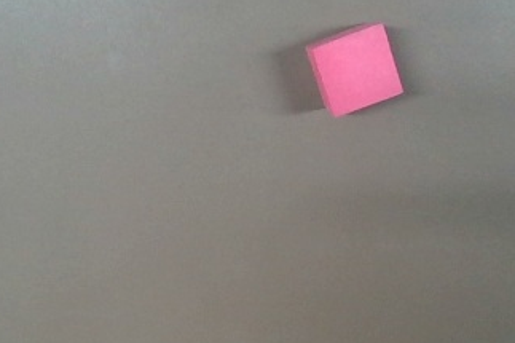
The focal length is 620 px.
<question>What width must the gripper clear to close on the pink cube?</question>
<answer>6.1 centimetres</answer>
